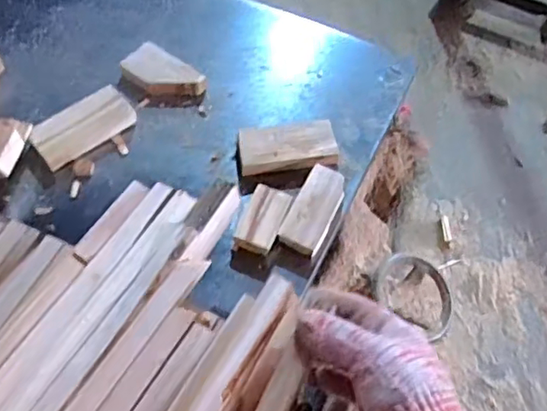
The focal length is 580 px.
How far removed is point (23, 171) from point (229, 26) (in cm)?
31.9

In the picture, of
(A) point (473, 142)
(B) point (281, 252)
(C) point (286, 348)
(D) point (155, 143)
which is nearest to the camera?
(C) point (286, 348)

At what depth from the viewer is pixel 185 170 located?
62.2cm

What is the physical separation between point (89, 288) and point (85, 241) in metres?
0.04

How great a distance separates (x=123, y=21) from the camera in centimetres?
74.4

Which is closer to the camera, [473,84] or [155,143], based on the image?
[155,143]

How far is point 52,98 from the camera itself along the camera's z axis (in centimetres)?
66.8

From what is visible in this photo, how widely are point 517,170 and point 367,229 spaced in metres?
1.25

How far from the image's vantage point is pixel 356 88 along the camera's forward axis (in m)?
0.70

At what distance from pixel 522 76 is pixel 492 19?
27.9cm

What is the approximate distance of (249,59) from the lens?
722 millimetres

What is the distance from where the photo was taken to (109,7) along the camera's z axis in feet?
2.50

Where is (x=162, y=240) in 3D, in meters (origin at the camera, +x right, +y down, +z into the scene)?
(-0.087, 0.027, 0.454)

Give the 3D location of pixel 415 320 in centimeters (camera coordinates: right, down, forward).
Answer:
(16.0, 12.9, 65.6)

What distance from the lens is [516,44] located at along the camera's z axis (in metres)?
2.15

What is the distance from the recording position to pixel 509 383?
1.39 meters

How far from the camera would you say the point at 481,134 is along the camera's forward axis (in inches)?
71.83

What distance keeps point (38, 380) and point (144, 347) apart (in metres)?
0.07

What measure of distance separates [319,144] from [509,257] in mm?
1156

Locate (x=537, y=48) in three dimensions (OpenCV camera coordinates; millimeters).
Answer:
(969, -575, 2138)

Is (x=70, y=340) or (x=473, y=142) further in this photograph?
(x=473, y=142)

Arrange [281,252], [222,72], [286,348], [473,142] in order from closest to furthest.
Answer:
[286,348], [281,252], [222,72], [473,142]

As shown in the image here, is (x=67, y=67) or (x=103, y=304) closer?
(x=103, y=304)
